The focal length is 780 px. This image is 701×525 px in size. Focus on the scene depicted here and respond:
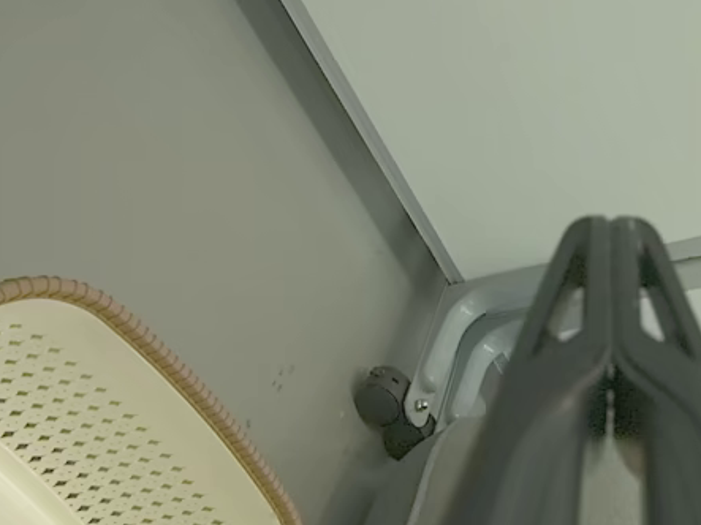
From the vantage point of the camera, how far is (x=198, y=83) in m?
0.790

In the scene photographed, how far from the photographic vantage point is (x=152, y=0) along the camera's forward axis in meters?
0.764

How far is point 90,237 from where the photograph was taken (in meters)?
0.673

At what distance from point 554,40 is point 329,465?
487 mm

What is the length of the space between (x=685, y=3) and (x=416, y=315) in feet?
1.709

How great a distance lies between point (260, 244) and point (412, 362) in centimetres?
27.4

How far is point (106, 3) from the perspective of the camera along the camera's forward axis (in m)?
0.720

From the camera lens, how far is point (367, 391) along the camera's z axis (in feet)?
2.931

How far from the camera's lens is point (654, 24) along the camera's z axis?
2.258ft

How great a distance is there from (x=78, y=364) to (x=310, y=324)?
0.362 m

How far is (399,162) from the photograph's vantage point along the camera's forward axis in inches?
35.48

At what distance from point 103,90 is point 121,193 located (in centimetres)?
8.6

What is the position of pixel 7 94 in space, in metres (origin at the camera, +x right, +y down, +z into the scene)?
(-0.239, -0.123, 0.638)

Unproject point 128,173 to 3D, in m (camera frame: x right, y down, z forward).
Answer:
(-0.175, -0.075, 0.712)

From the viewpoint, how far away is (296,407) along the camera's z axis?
0.818 metres

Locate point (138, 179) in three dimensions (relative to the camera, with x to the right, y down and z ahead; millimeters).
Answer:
(-169, -71, 718)

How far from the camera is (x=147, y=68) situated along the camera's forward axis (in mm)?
747

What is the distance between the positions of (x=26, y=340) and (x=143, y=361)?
6.2 cm
